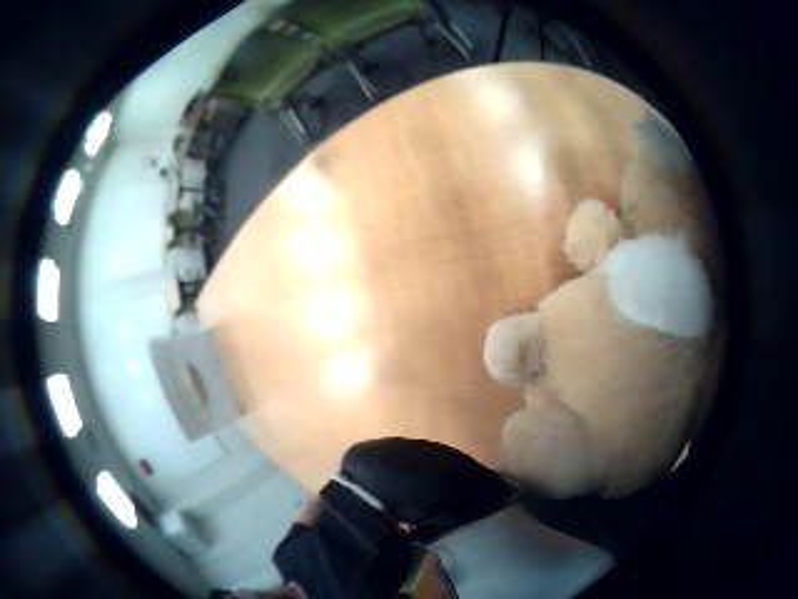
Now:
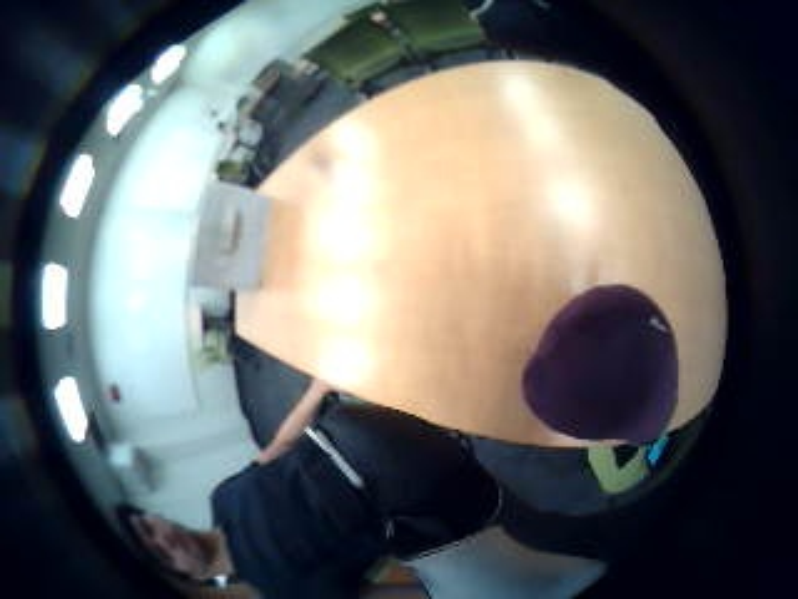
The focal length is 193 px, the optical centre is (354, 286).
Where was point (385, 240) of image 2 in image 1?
[326, 450]
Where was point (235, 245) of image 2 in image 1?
[204, 396]
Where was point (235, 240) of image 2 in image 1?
[202, 392]
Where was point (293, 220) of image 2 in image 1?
[241, 377]
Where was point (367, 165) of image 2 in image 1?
[283, 367]
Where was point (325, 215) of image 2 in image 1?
[267, 396]
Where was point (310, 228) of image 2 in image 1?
[259, 398]
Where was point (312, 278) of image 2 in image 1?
[281, 439]
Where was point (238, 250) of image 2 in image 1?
[208, 399]
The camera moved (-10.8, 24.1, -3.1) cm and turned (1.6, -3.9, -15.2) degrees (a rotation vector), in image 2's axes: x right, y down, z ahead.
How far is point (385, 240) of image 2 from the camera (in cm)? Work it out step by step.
Same point in image 1: (326, 450)
Lens distortion: too large to triangulate
Depth by eye: about 21.5 cm
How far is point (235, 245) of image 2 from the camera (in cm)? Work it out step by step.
Same point in image 1: (204, 396)
Lens distortion: too large to triangulate
Depth by eye: about 35.9 cm
